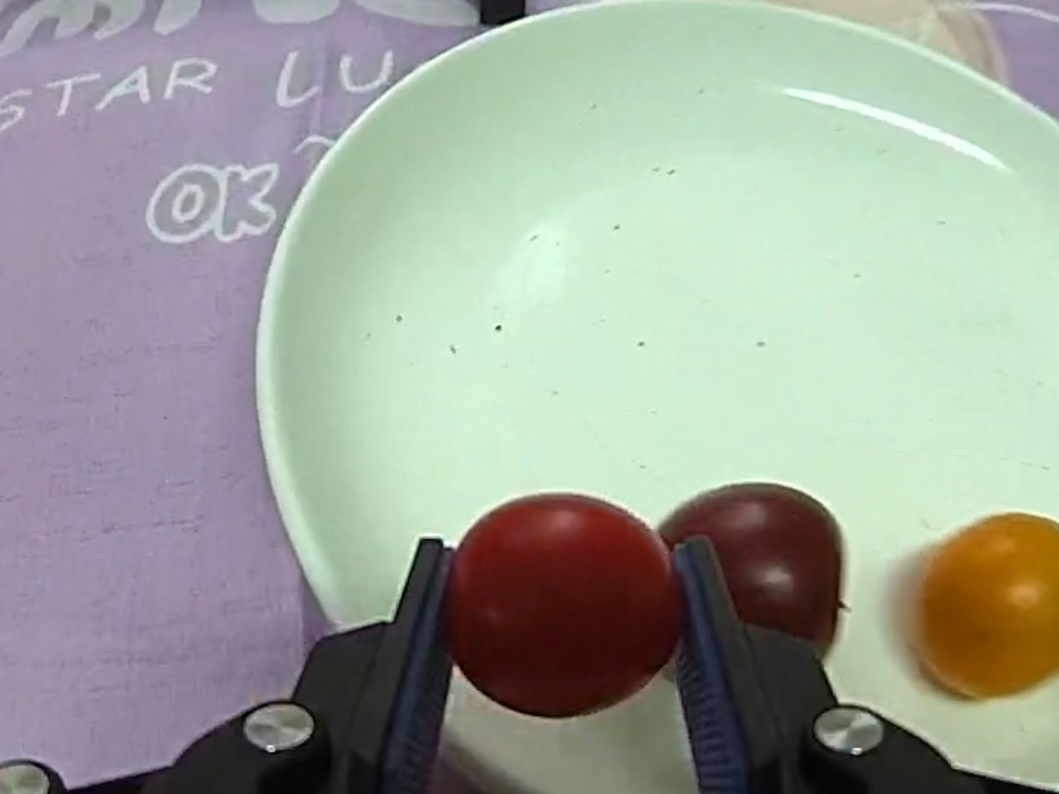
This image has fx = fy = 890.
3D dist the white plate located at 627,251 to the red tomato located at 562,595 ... 14 centimeters
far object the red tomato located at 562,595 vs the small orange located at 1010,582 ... the small orange
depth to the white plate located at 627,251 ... 23 centimeters
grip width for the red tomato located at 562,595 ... 3 centimeters
